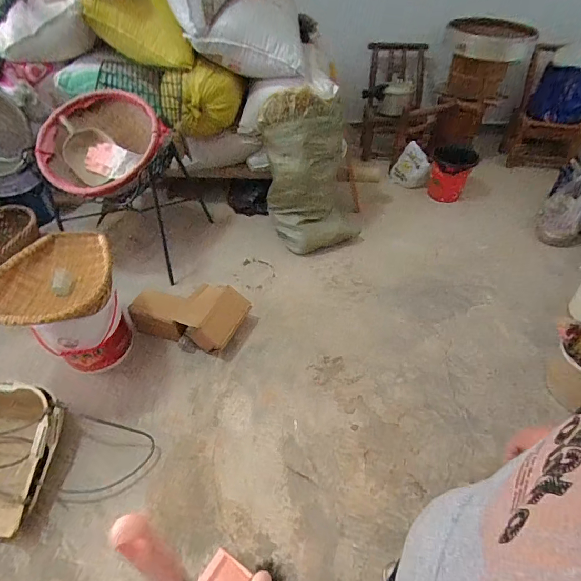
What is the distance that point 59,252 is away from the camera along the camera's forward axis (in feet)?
4.517

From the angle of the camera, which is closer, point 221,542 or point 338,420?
point 221,542

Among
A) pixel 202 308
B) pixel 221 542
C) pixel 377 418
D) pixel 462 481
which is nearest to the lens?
pixel 221 542

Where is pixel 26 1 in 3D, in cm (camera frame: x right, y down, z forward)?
(-100.3, -109.8, 147.0)

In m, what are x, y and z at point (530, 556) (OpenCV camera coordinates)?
(0.105, 0.116, 0.168)

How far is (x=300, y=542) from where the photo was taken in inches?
42.30

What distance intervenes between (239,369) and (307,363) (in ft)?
0.830

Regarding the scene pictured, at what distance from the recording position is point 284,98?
1447 millimetres

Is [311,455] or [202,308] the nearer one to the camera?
[311,455]

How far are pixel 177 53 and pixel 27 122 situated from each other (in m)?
0.796

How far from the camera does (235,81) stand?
65.31 inches

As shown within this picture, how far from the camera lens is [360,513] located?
1131 mm

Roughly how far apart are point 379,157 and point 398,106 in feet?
0.965

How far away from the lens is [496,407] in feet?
4.432

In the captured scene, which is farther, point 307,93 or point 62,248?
point 307,93

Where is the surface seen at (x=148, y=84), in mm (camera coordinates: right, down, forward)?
(-608, -879, 1651)

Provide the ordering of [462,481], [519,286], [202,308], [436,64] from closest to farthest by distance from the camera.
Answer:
[462,481]
[202,308]
[519,286]
[436,64]

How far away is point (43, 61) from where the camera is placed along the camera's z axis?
5.260ft

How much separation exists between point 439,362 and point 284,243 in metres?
0.863

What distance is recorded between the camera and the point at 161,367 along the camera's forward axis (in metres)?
1.414

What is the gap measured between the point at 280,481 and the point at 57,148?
1.471 metres

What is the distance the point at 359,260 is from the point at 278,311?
1.772 feet

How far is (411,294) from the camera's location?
5.632 ft
